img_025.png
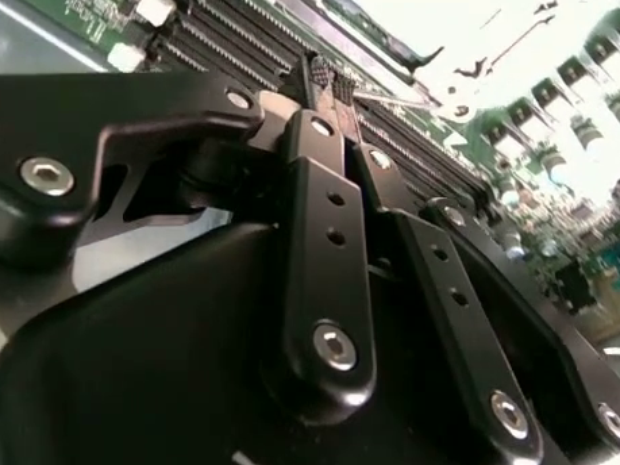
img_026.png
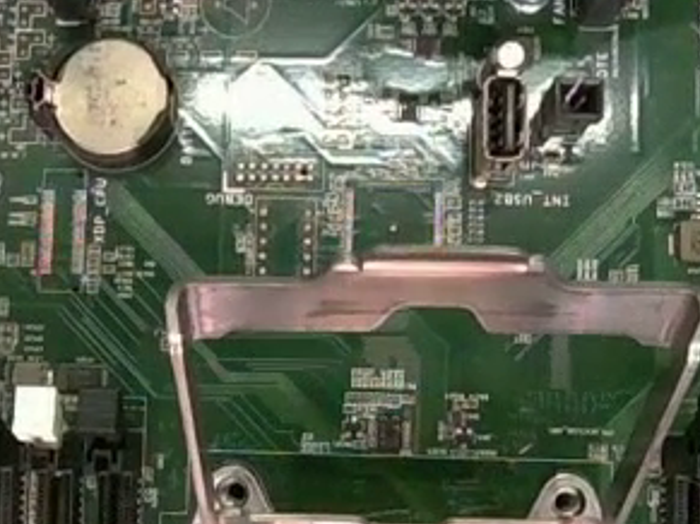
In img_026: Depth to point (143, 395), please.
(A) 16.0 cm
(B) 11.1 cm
A
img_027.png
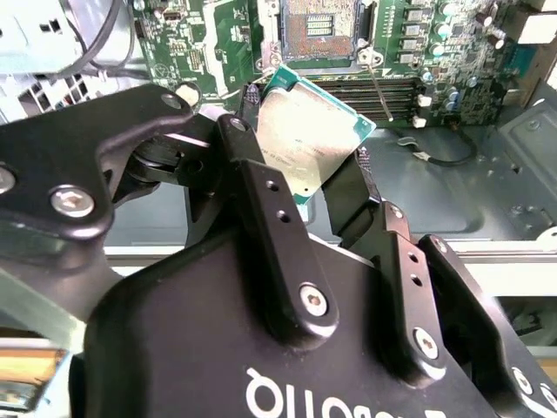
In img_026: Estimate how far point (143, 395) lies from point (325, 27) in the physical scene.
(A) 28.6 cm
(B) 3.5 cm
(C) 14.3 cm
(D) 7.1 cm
D
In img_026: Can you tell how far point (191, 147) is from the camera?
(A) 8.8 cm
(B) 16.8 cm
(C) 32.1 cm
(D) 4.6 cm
B
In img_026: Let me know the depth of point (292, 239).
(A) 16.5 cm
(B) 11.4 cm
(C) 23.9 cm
A
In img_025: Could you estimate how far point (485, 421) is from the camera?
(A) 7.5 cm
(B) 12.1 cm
A
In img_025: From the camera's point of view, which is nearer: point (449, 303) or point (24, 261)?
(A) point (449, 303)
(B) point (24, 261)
B
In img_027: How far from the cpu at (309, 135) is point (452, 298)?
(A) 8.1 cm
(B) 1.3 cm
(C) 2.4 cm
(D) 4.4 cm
A
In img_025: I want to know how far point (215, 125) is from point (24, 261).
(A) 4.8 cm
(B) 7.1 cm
A
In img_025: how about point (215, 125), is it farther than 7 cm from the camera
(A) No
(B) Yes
B
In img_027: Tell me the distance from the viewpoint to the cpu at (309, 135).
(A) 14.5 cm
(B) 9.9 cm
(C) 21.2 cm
A
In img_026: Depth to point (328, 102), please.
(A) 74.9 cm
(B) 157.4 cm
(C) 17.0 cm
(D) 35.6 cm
C
